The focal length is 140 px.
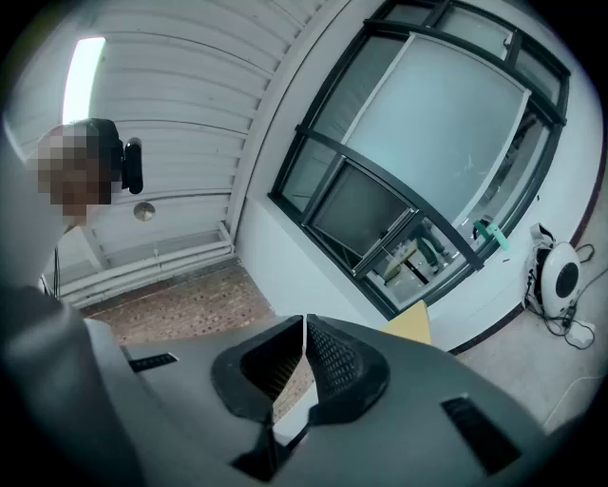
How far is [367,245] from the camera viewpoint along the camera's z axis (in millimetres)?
1574

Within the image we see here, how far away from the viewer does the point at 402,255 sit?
135.6 centimetres

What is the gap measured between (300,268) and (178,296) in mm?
1676

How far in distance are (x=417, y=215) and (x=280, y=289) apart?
66.15 inches

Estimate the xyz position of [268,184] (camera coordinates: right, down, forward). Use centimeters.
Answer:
(-49.4, -82.3, 182.4)

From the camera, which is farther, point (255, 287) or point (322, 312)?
point (255, 287)

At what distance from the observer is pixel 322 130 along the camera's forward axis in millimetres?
1425

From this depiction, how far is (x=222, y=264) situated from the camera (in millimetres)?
2147

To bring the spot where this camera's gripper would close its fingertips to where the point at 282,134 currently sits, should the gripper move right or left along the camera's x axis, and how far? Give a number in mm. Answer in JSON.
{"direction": "left", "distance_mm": 249}

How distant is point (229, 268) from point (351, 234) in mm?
1910

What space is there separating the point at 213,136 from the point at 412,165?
1.93m

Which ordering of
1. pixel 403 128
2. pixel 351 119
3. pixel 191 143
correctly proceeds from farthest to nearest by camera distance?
pixel 351 119 → pixel 191 143 → pixel 403 128

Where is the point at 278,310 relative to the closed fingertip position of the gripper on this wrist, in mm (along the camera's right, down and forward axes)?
(-374, 901, 1863)

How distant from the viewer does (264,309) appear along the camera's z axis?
196.9 cm

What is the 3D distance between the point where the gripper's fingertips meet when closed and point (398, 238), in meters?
1.30

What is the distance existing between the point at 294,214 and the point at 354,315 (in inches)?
52.48

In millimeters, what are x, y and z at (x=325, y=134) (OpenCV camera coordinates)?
(236, -1281, 1420)

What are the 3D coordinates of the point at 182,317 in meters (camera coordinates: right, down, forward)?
(-1.498, 0.886, 1.337)

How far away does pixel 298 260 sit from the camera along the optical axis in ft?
4.82

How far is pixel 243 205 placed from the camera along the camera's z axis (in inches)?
75.72

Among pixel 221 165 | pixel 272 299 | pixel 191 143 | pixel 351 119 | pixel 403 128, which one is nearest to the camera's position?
pixel 403 128

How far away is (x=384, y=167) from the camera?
3.596 ft

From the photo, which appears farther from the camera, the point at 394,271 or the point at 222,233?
the point at 222,233

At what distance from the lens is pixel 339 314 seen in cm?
128.9

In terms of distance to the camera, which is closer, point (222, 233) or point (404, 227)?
point (404, 227)

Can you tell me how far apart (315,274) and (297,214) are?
0.88 m

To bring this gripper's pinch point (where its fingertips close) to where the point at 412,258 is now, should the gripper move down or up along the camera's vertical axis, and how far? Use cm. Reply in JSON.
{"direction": "down", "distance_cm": 8.5}
